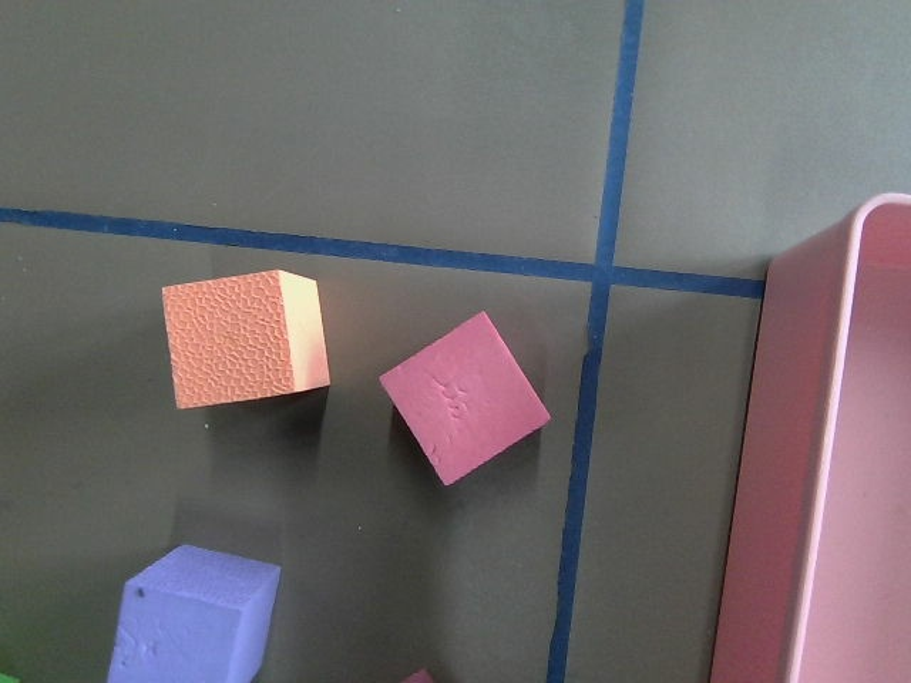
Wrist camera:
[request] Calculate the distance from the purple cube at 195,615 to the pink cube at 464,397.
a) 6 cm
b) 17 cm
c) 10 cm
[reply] b)
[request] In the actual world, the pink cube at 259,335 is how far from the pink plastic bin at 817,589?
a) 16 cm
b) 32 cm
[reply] b)
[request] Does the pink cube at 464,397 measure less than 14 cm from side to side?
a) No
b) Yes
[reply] b)
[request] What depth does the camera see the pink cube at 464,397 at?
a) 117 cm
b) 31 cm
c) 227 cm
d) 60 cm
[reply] b)
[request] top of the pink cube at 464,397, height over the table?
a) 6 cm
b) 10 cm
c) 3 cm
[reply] a)
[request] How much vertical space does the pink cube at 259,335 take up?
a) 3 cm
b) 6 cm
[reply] b)
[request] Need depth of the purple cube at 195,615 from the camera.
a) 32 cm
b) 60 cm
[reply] a)
